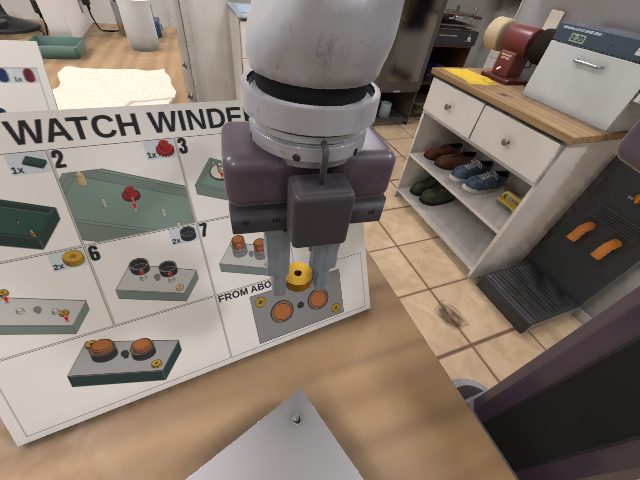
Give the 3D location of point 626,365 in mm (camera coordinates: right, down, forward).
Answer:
(553, 227, 523)

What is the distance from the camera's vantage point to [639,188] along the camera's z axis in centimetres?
118.2

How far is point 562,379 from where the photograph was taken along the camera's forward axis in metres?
0.632

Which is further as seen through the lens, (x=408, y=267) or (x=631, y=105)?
(x=408, y=267)

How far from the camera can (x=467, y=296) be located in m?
1.567

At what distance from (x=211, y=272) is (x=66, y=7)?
4.352 ft

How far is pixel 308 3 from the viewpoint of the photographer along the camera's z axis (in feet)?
0.316

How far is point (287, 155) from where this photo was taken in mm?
140

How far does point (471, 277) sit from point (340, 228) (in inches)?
68.34

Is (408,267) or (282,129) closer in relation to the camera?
(282,129)

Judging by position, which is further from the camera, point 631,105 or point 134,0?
point 631,105

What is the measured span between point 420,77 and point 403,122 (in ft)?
1.565

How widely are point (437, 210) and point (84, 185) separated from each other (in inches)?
78.33

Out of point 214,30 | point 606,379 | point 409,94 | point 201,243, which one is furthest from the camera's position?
point 409,94

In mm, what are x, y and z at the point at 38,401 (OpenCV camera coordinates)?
(-277, 159, 285)

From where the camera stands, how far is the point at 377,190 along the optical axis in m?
0.173

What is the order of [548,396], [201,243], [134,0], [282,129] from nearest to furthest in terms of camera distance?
[282,129] < [201,243] < [548,396] < [134,0]

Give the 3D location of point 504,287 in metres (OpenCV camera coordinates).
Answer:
(0.957, 0.246, 1.503)

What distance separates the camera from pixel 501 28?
144.2 cm

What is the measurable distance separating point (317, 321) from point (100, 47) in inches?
51.70

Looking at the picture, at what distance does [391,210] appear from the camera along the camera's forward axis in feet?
6.718

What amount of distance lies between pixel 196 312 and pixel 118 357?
0.285 ft

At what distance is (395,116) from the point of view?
318.8 cm
